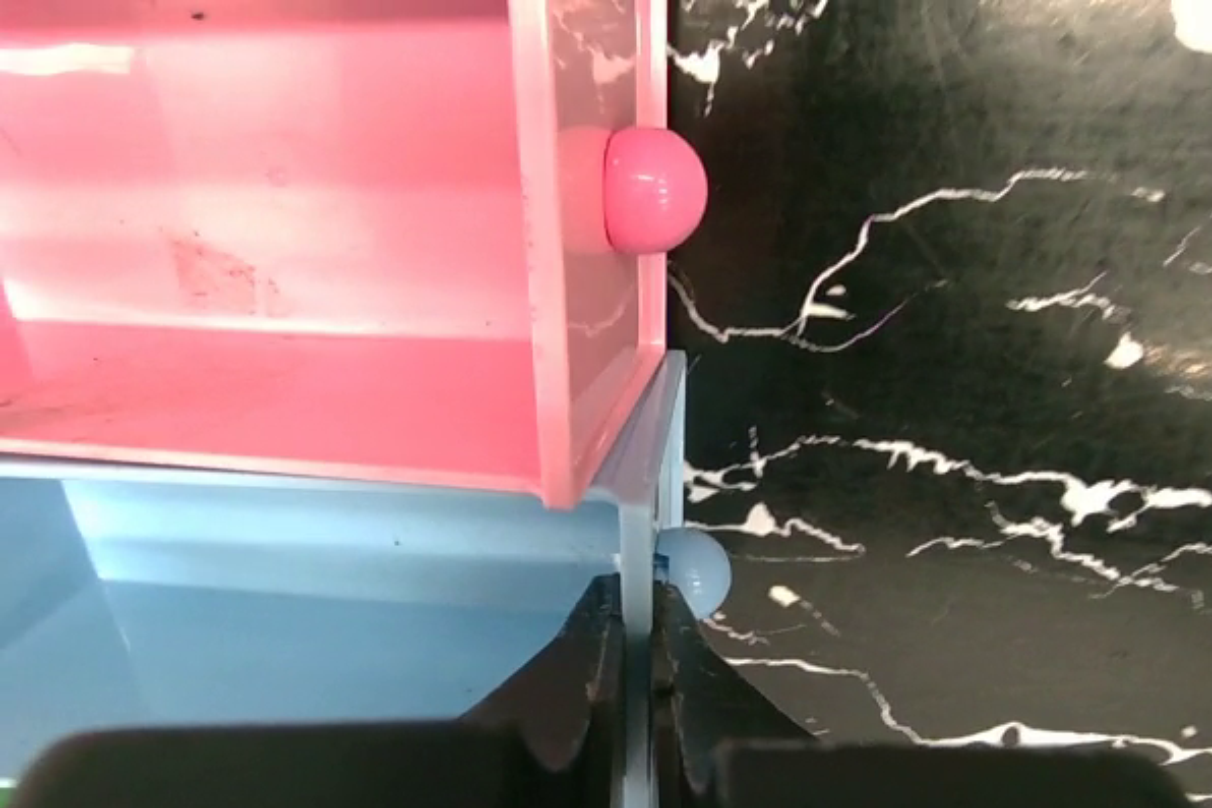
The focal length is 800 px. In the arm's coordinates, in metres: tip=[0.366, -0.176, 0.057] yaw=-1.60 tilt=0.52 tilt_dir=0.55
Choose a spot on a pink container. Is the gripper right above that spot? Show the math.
Pink container: pixel (310, 233)
Spot straight below the gripper: (672, 551)
Offset right in the picture ~ -0.080 m
Offset up in the picture ~ 0.060 m
Picture right, in the arm's axes = (cos(yaw), sin(yaw)) = (cos(-1.60), sin(-1.60)) = (-0.029, -1.000)
Picture up, in the arm's axes = (-sin(yaw), cos(yaw)) = (1.000, -0.029)
Move = offset right * picture right + offset up * picture up = -0.080 * (-0.029, -1.000) + 0.060 * (1.000, -0.029) = (0.062, 0.078) m
Goal = tip + move = (0.366, -0.176) + (0.062, 0.078) = (0.428, -0.098) m
Length of the move = sqrt(0.062**2 + 0.078**2) = 0.100 m
Lined up (within 0.02 m)? 0.100 >= 0.02, so no
